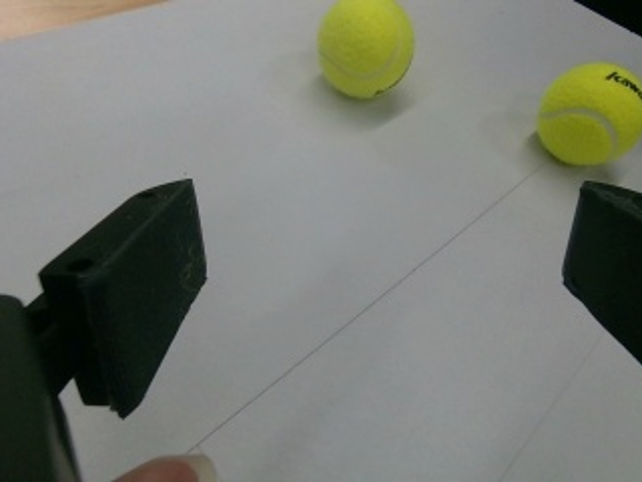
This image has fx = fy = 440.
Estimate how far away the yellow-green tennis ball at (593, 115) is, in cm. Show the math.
Physical size ~ 6.3 cm
Opposite edges: (593, 63), (593, 163)
Size in pixels = 163 - 63 = 100 px
Distance from the camera = focal length * physical size / size in pixels = 440 * 6.3 / 100 = 27.7 cm
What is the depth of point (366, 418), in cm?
18.3
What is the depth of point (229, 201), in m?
0.238
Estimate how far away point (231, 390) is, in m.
0.180
